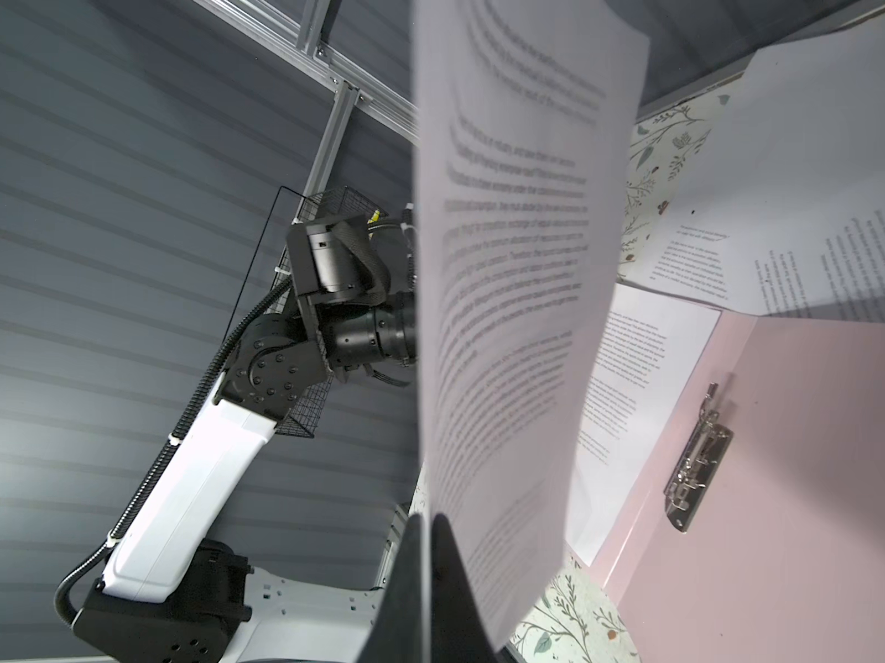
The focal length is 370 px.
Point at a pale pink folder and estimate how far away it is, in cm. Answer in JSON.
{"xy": [822, 562], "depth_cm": 27.6}
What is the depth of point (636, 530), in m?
0.390
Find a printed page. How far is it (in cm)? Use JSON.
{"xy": [656, 332], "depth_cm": 43.4}
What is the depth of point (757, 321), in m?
0.354
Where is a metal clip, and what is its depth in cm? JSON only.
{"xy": [708, 443], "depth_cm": 35.8}
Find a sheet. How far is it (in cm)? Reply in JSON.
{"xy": [822, 212], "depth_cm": 33.7}
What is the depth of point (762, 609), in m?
0.294
